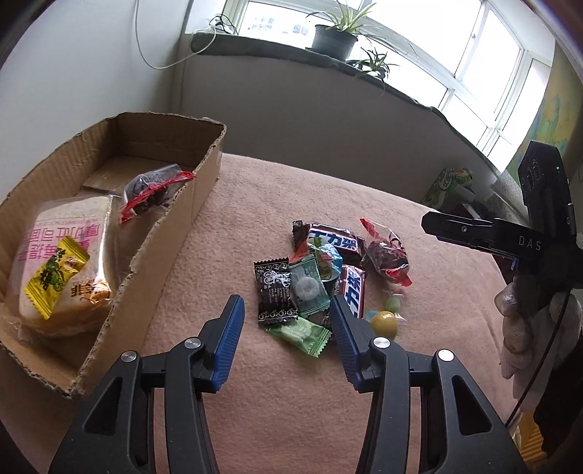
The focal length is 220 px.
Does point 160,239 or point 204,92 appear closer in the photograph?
point 160,239

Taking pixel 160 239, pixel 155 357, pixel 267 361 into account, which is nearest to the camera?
pixel 155 357

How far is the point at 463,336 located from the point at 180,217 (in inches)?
12.54

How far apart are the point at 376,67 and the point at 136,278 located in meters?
0.68

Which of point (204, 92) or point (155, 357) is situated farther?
point (204, 92)

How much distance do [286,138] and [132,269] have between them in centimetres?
70.2

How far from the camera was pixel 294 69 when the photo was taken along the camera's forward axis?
51.1 cm

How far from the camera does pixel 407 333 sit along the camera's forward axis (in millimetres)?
178

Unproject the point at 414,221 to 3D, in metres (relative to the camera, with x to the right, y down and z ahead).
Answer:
(0.209, -0.035, 0.325)

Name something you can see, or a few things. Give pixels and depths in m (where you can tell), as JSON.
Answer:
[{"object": "cardboard box", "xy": [175, 226], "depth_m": 0.134}, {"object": "bread pack", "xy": [66, 233]}, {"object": "black wrapper", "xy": [275, 292], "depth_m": 0.161}, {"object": "yellow candy", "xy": [57, 277]}]

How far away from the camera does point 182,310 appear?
13.9cm

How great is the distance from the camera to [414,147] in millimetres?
722

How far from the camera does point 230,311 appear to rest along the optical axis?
100 mm

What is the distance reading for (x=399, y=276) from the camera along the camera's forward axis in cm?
19.2

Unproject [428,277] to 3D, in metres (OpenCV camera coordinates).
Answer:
(0.181, 0.044, 0.244)

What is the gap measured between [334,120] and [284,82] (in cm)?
20.6

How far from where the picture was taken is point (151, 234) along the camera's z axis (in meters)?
0.10

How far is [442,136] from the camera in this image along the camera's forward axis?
0.67 m
